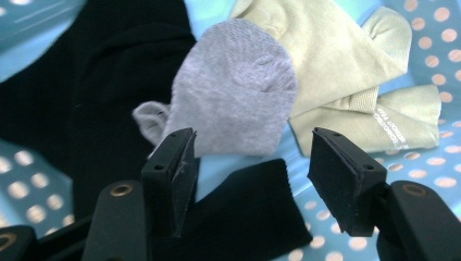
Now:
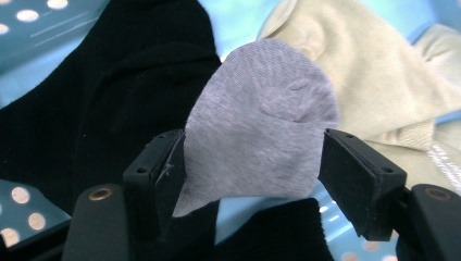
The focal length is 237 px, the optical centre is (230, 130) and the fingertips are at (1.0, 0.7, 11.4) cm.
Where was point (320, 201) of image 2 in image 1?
[286, 161]
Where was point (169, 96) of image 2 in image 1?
[151, 69]
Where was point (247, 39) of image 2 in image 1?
[218, 20]
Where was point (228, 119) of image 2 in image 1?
[207, 86]
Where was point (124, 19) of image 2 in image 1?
[109, 2]
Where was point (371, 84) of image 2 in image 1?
[325, 57]
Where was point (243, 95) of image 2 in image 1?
[218, 67]
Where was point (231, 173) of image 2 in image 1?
[209, 133]
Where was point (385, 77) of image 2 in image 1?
[336, 51]
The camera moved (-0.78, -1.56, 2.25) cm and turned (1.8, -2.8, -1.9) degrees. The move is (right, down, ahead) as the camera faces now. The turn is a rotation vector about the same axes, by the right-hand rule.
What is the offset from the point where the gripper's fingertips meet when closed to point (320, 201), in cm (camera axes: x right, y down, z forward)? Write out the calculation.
In image 1: (286, 161)
Lens distortion: small
Without the rotation = (286, 161) rotated by (-1.8, 2.8, 1.9) degrees = (297, 171)
Parallax in y = 171 − 201 = -30 px
Pixels from centre = 171 − 130 = 41 px
Depth = (focal length × move down − pixels from centre × move ahead) ÷ parallax = (237 × (-1.56) − 41 × 2.25) ÷ (-30) = (-369.72 − 92.25) ÷ (-30) = -461.97 ÷ (-30) = 15.4 cm
Right of the camera = (x − centre x) × depth ÷ focal length = (320 − 230) × 15.4 ÷ 237 = 5.8 cm
Down from the camera = (y − centre y) × depth ÷ focal length = (201 − 130) × 15.4 ÷ 237 = 4.6 cm
Offset = (right, down, depth) − fingertips = (5.8, 4.6, 15.4) − (1.0, 0.7, 11.4) = (4.8, 3.9, 4.0) cm
Between the fingers? no
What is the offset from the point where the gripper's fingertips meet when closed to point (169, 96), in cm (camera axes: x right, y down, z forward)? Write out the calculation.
In image 1: (151, 69)
Lens distortion: small
Without the rotation = (151, 69) rotated by (-1.8, 2.8, 1.9) degrees = (166, 75)
Parallax in y = 75 − 96 = -21 px
Pixels from centre = 75 − 130 = -55 px
Depth = (focal length × move down − pixels from centre × move ahead) ÷ parallax = (237 × (-1.56) − (-55) × 2.25) ÷ (-21) = (-369.72 − (-123.75)) ÷ (-21) = -245.97 ÷ (-21) = 11.7 cm
Right of the camera = (x − centre x) × depth ÷ focal length = (169 − 230) × 11.7 ÷ 237 = -3.0 cm
Down from the camera = (y − centre y) × depth ÷ focal length = (96 − 130) × 11.7 ÷ 237 = -1.7 cm
Offset = (right, down, depth) − fingertips = (-3.0, -1.7, 11.7) − (1.0, 0.7, 11.4) = (-4.0, -2.4, 0.3) cm
Between the fingers? no
